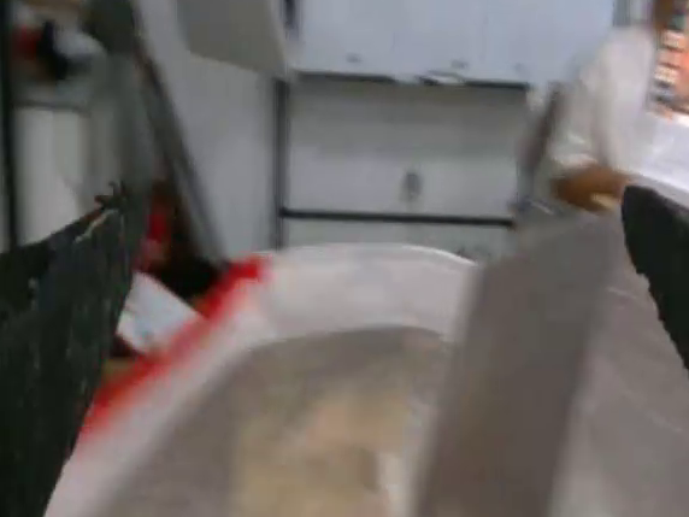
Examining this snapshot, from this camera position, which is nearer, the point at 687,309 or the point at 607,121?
the point at 687,309

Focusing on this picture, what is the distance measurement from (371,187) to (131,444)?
2.882 m

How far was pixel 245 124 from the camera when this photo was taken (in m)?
2.959

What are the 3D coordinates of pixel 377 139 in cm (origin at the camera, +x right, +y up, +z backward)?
(17.6, 46.4, -299.4)

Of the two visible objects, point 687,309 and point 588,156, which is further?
point 588,156

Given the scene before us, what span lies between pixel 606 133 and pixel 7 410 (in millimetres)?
1885

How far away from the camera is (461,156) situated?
3.088 m

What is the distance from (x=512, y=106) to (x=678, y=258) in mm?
3117

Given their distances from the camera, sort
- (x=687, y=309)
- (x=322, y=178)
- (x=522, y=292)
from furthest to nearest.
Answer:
(x=322, y=178)
(x=522, y=292)
(x=687, y=309)

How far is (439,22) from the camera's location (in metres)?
2.738

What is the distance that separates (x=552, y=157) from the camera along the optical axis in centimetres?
181.2

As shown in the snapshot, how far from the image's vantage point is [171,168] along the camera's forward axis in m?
2.672

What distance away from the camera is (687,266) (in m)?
0.109

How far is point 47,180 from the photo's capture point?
163.3cm

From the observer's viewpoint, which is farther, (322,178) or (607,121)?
(322,178)

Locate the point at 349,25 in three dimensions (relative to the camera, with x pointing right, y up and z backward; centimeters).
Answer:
(3.0, 81.5, -267.5)

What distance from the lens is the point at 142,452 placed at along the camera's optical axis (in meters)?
0.211

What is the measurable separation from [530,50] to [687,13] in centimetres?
179.5

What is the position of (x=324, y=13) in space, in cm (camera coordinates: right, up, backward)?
(-8.8, 85.0, -264.8)

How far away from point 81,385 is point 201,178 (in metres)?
2.992

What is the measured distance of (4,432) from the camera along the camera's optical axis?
80mm

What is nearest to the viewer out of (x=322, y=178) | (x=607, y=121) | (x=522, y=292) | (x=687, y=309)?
(x=687, y=309)

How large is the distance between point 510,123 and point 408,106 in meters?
0.566
